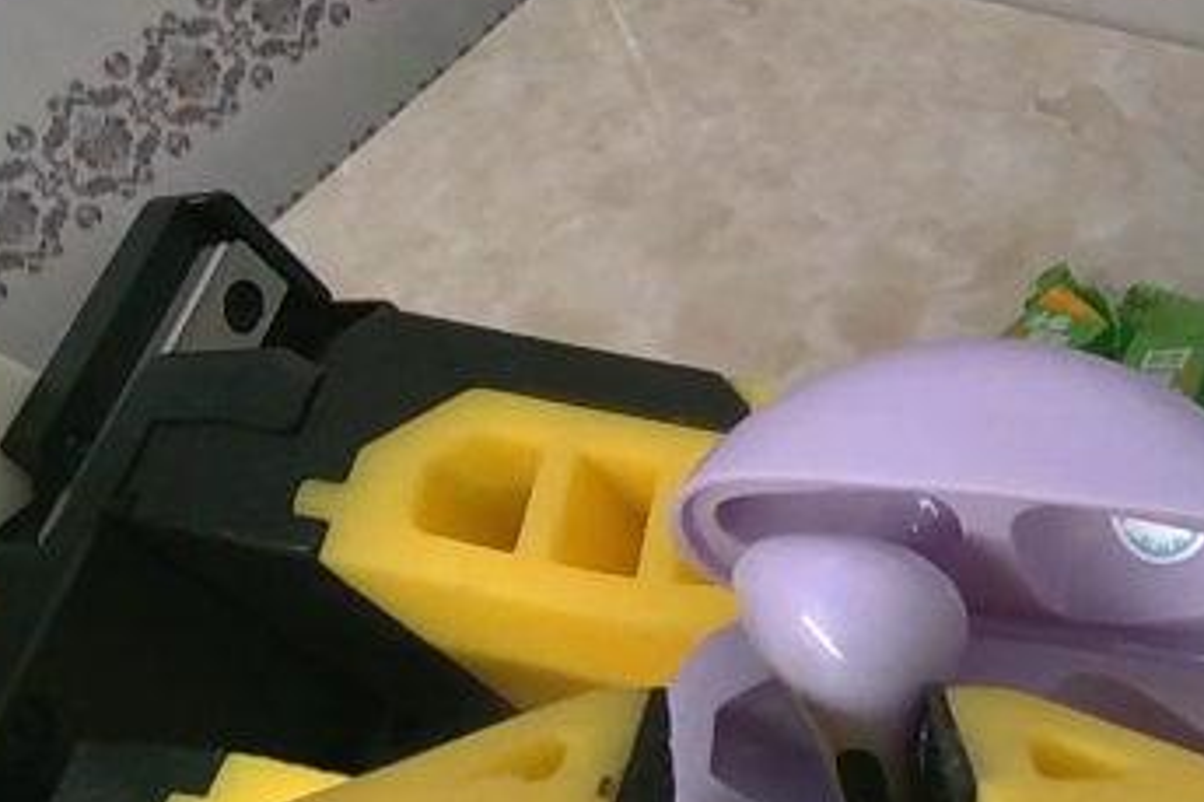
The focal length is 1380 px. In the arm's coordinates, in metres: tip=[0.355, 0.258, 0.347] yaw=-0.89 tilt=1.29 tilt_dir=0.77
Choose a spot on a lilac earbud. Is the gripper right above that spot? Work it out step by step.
Lilac earbud: pixel (852, 628)
Spot straight below the gripper: (815, 784)
Error right in the picture ≈ 0.005 m
Error up in the picture ≈ 0.006 m
Picture right, in the arm's axes = (cos(yaw), sin(yaw)) = (cos(-0.89), sin(-0.89)) = (0.629, -0.777)
Picture up, in the arm's axes = (-sin(yaw), cos(yaw)) = (0.777, 0.629)
Move = error right · picture right + error up · picture up = 0.005 · (0.629, -0.777) + 0.006 · (0.777, 0.629) = (0.008, 0.000) m
New position = tip + move = (0.355, 0.258) + (0.008, 0.000) = (0.363, 0.258) m
Distance to move = √(0.008² + 0.000²) = 0.008 m
Lined up (within 0.02 m)? 0.008 < 0.02, so yes
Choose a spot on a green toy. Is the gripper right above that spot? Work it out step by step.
Green toy: pixel (1142, 330)
Spot straight below the gripper: (815, 784)
Error right in the picture ≈ 0.048 m
Error up in the picture ≈ 0.312 m
Picture right, in the arm's axes = (cos(yaw), sin(yaw)) = (cos(-0.89), sin(-0.89)) = (0.629, -0.777)
Picture up, in the arm's axes = (-sin(yaw), cos(yaw)) = (0.777, 0.629)
Move = error right · picture right + error up · picture up = 0.048 · (0.629, -0.777) + 0.312 · (0.777, 0.629) = (0.273, 0.159) m
New position = tip + move = (0.355, 0.258) + (0.273, 0.159) = (0.628, 0.417) m
Distance to move = √(0.273² + 0.159²) = 0.316 m
Lined up (within 0.02 m)? 0.316 ≥ 0.02, so no
